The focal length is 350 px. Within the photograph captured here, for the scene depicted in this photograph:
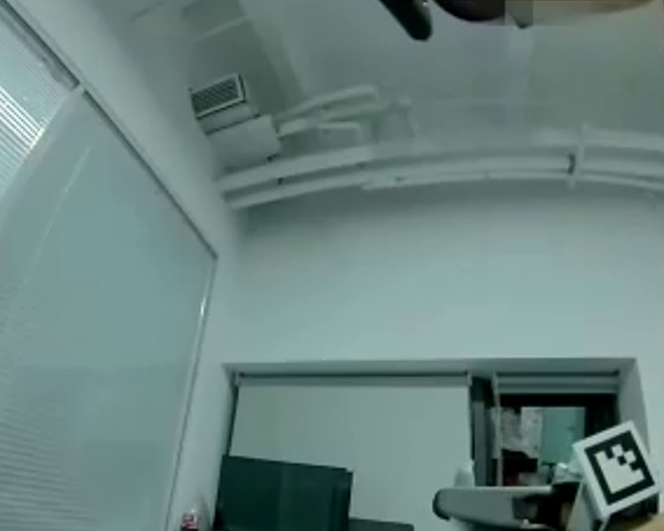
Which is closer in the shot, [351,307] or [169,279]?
[169,279]

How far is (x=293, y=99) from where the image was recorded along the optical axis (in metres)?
2.54

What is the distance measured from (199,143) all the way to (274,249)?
30.98 inches

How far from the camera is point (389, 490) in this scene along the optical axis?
4.879ft

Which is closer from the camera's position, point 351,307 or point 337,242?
point 351,307

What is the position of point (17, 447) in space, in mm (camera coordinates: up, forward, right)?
(-448, 596, -824)

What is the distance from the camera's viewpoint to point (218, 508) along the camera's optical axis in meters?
1.26

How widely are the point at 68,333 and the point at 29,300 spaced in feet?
0.59

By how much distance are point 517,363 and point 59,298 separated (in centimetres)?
197.0

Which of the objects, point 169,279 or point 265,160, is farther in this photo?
point 265,160

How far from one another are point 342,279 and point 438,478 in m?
1.15

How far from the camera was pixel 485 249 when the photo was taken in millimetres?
2065

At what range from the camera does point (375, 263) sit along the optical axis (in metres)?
2.12

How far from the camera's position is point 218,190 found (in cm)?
215.1

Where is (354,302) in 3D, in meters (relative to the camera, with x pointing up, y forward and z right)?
(-0.197, 1.981, 0.122)

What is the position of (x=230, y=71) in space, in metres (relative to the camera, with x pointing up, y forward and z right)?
(1.347, 2.355, -0.593)

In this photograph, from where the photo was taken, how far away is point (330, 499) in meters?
1.23

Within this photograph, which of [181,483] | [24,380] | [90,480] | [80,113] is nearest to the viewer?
[24,380]

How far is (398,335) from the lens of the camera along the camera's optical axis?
5.985 ft

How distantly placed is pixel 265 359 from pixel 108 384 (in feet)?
3.10

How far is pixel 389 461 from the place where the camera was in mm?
1570

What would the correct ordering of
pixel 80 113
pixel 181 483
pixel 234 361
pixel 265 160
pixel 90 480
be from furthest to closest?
1. pixel 265 160
2. pixel 234 361
3. pixel 181 483
4. pixel 80 113
5. pixel 90 480

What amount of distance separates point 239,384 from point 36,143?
159.2cm
